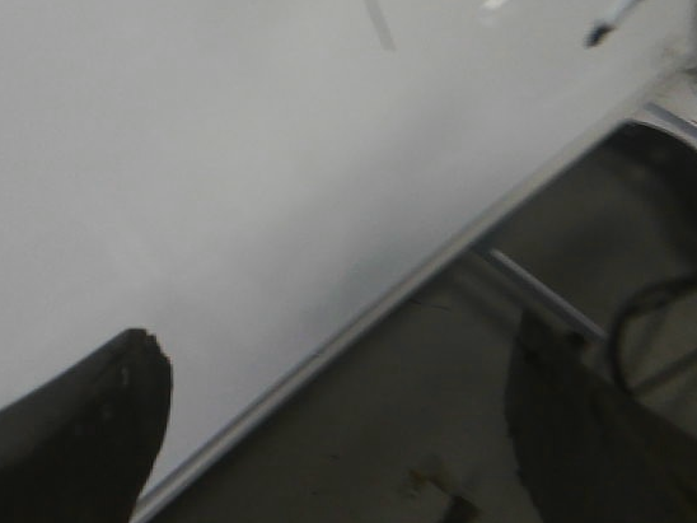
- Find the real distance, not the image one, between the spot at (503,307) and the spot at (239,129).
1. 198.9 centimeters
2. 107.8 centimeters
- 2.
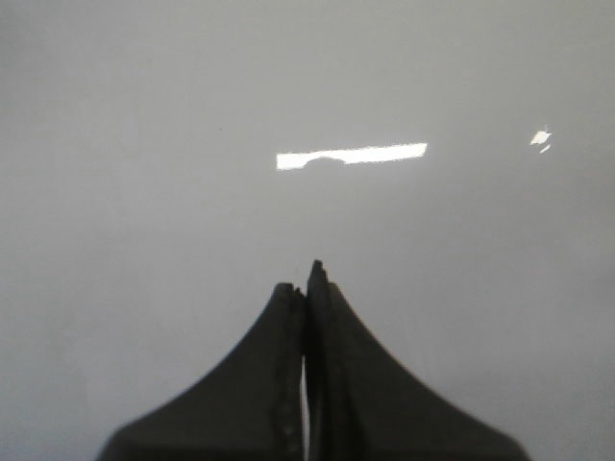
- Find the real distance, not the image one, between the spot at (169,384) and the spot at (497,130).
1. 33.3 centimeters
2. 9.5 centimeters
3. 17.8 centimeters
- 1.
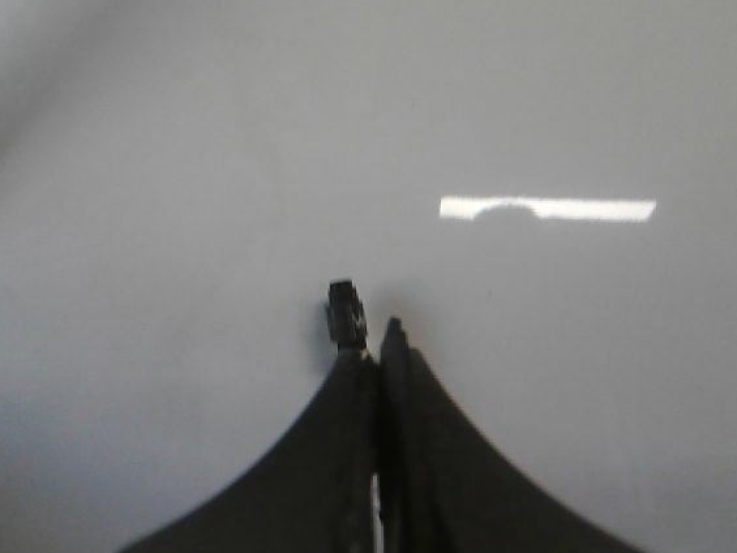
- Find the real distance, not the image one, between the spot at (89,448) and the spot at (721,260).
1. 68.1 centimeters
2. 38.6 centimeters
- 2.
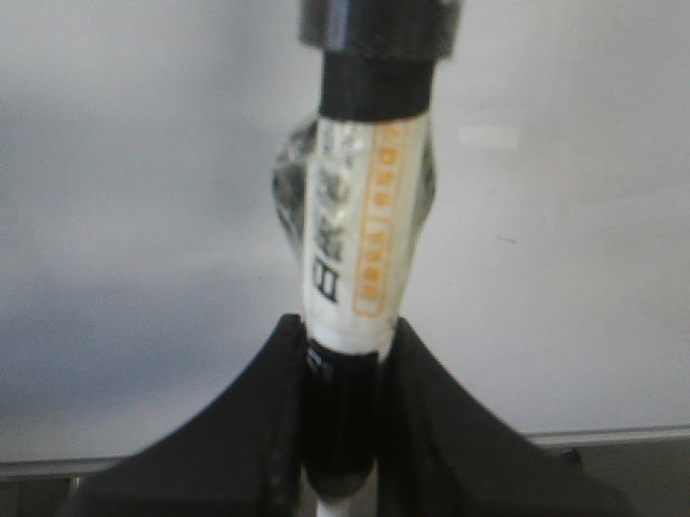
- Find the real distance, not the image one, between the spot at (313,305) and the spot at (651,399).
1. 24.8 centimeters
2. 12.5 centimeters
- 1.
